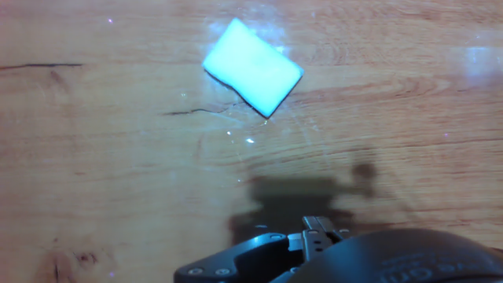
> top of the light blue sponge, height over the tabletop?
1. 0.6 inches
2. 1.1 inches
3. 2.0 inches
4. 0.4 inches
2.
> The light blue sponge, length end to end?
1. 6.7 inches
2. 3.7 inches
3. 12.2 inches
2.
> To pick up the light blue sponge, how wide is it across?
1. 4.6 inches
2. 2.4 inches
2.
